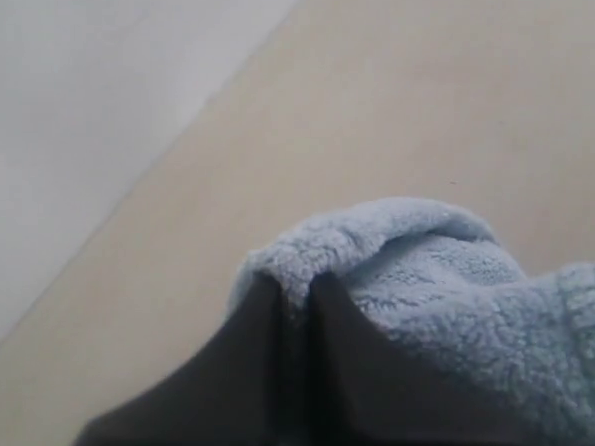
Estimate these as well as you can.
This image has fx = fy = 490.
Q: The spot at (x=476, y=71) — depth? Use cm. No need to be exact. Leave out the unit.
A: 48
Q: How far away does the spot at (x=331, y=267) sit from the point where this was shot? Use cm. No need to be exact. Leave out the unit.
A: 12
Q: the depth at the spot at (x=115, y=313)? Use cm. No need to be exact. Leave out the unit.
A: 55
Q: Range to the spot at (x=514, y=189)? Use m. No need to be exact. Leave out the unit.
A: 0.41
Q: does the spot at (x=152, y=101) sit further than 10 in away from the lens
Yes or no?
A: yes
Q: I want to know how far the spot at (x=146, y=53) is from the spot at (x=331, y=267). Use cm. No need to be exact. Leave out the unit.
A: 54
